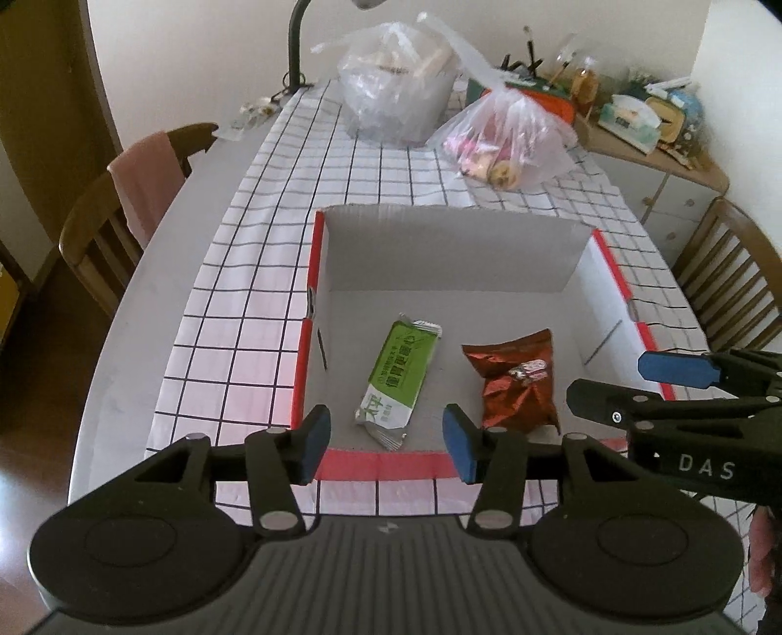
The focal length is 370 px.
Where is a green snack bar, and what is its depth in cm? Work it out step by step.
Pixel: (401, 378)
Edges: (370, 372), (421, 390)
Size in the image = √((421 - 370)² + (390 - 372)²) = 54 px
Physical size ≈ 4.5 cm
Depth = focal length × physical size / size in the image = 370 × 4.5 / 54 = 30.8 cm
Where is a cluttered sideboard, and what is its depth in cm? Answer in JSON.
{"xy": [650, 127], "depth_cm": 62.8}
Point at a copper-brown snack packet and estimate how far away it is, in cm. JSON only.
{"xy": [515, 384], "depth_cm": 28.3}
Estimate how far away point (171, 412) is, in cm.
29.3
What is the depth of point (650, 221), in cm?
80.3
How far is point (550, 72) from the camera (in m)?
0.728
